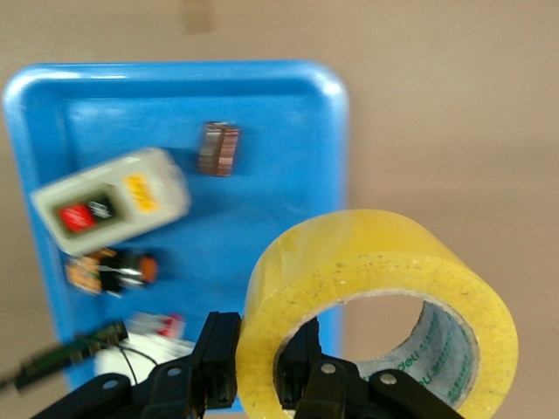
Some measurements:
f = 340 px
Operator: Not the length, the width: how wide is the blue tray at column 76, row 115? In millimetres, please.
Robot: That'd be about 262 millimetres.
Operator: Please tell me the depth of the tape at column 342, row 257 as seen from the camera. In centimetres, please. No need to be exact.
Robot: About 11 centimetres from the camera.
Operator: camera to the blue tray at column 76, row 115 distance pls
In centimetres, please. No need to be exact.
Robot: About 29 centimetres.
